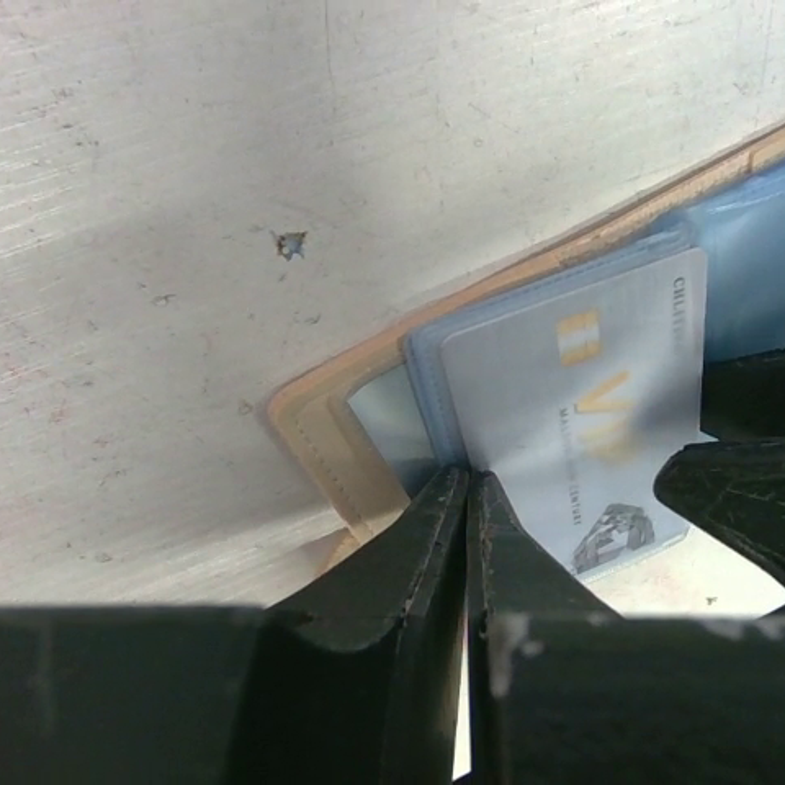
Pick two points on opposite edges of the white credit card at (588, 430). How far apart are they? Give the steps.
Physical span ≈ 5.4 cm
Endpoints: (478, 469), (699, 392)
Span in the image = √((699 - 478)² + (469 - 392)²) = 234 px
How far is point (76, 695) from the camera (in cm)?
3.1
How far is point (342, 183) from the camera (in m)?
0.106
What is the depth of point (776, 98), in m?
0.132
